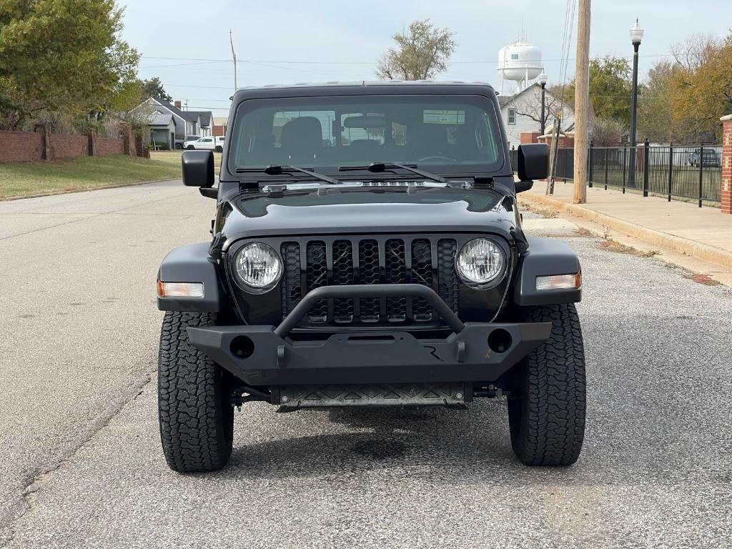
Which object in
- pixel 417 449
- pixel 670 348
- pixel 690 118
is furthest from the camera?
pixel 690 118

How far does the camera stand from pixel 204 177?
5.57m

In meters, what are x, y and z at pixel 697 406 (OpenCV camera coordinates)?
(1.90, 0.75, 5.54)

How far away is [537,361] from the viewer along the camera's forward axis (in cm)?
425

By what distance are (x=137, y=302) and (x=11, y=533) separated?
221 inches

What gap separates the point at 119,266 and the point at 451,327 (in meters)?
8.60

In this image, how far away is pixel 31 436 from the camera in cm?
502

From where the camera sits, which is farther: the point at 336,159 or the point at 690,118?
the point at 690,118

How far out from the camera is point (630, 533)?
12.1 feet

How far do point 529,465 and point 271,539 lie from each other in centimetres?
135

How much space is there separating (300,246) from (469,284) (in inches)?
29.2

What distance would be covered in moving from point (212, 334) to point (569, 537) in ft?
5.30

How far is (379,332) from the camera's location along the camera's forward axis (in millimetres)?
4074

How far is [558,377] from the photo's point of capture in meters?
4.22

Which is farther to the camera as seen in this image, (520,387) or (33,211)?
(33,211)

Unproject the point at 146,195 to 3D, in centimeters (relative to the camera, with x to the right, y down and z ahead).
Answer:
(-671, -241, 2955)

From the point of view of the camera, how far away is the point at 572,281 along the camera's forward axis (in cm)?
418

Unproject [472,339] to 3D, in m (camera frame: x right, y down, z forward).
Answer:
(0.44, 0.26, 3.95)

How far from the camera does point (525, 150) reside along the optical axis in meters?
5.56

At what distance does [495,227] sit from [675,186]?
1959cm

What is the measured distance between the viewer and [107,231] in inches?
659

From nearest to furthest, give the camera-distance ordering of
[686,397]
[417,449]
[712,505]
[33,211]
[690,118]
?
[712,505] < [417,449] < [686,397] < [33,211] < [690,118]

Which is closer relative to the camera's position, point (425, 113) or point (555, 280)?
point (555, 280)
